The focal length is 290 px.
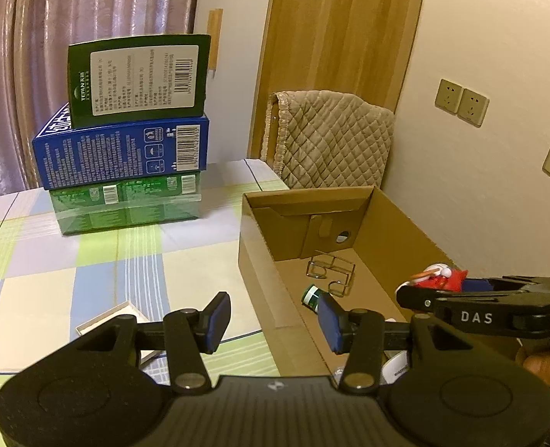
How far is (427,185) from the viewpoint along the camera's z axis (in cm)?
80.9

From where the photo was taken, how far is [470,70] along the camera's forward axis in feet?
1.908

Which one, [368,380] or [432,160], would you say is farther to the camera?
[432,160]

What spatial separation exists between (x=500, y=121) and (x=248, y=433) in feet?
2.751

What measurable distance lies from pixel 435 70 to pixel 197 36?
721 mm

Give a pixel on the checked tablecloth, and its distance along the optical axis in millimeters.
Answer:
(51, 261), 365 millimeters

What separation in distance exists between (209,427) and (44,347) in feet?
1.222

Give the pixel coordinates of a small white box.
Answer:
[125, 309]

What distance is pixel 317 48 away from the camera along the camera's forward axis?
24.22 inches

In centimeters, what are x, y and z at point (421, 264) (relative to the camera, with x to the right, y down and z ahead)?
(19.9, 5.5, 35.4)

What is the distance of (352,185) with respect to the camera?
0.846 meters

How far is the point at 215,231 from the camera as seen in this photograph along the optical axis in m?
0.495

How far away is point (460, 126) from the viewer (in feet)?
2.179

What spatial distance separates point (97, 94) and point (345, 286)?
0.462m

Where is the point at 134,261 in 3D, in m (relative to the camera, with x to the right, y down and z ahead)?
(-0.217, 0.059, 0.406)

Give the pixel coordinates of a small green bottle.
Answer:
(312, 297)

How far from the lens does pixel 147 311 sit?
34.3 centimetres

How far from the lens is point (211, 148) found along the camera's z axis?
1.050 meters

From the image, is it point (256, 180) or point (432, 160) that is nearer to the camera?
point (256, 180)
